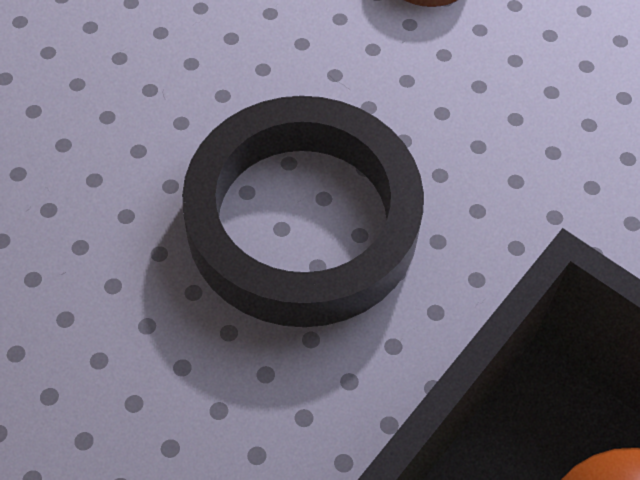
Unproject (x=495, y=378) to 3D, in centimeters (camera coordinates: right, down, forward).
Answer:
(7.0, 5.5, 44.5)

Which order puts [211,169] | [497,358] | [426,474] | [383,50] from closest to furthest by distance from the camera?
[497,358] < [426,474] < [211,169] < [383,50]

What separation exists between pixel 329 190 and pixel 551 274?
0.444 ft

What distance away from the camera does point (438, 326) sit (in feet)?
1.586

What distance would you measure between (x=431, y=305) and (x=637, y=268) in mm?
95

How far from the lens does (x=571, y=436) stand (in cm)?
45.8

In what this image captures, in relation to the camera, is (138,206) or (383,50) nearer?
(138,206)

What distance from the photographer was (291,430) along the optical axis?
459 mm

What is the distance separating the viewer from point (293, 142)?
1.699 feet

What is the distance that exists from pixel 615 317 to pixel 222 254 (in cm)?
16.1

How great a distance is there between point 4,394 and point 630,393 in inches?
10.11

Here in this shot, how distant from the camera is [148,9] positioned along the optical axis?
0.564 metres

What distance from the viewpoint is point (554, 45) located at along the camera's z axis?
55.9cm

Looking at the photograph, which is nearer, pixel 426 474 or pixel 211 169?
pixel 426 474

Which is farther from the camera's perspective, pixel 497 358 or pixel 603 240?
pixel 603 240

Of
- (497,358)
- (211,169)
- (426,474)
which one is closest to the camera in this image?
(497,358)

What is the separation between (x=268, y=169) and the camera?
0.520 m

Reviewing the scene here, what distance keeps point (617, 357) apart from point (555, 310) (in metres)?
0.030

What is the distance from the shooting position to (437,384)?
39.0 cm

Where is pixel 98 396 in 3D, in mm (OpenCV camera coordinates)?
(-92, 65, 464)

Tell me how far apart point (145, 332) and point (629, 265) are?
0.215m

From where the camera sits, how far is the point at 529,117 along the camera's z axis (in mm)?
538

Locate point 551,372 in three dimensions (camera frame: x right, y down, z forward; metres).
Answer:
(0.097, 0.056, 0.471)
